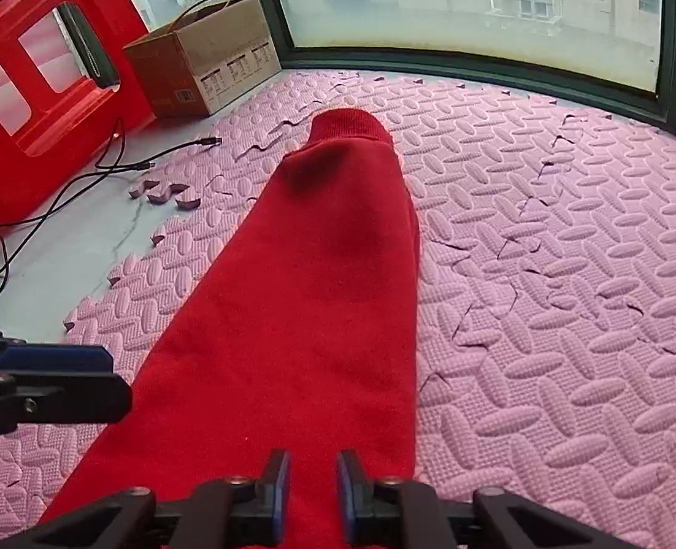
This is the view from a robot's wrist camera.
Quick one: depth of the spot at 432,119 in centimetres? Roughly is fine. Just the number.
44

Do you think the spot at 445,209 or the red plastic stool seen at 17,103 is closer to the camera?
spot at 445,209

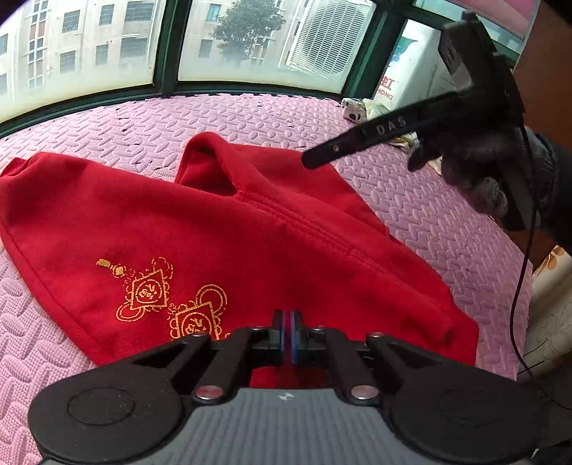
Quick one: depth of the spot at 369,50 in centimetres? Roughly is fine. Just the number.
64

Do you think the pink foam mat seen at 429,222 or the spot at 265,39 is closer to the camera?
pink foam mat seen at 429,222

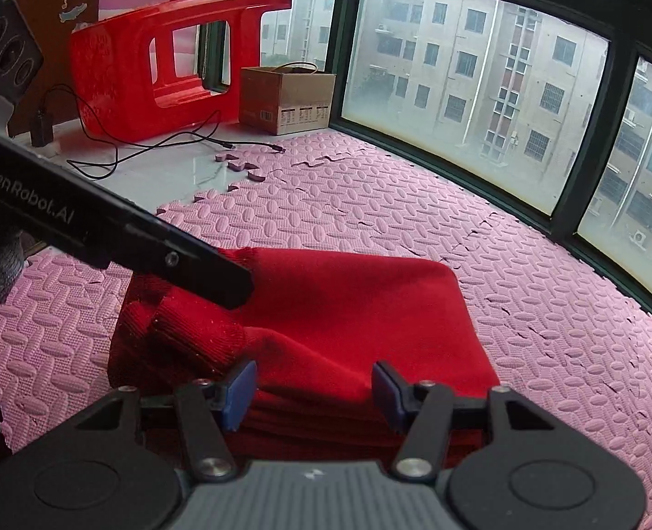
Quick one: depth of the cardboard box seen at 288,98 in centimetres? Roughly is fine. Just the number.
67

Do you think the spot at 307,378 or the spot at 532,121 is closer to the camera?
spot at 307,378

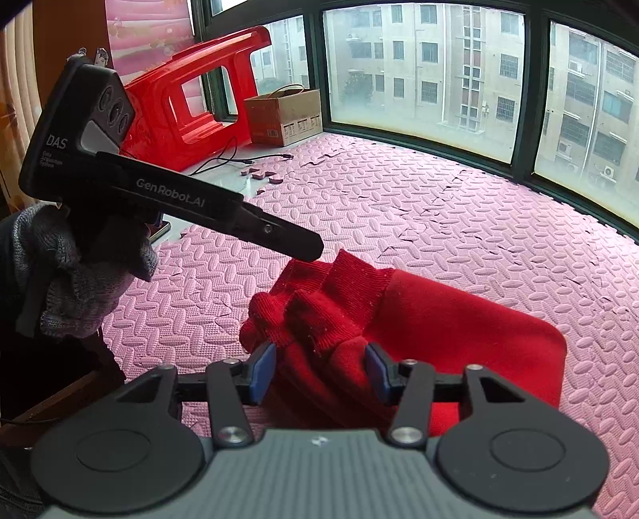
Quick one: depth of the cardboard box seen at 286,116 in centimetres? Roughly is fine. Just the number.
71

Do you think the grey glove seen at 80,276 or the pink foam mat seen at 399,208 is closer to the camera?
grey glove

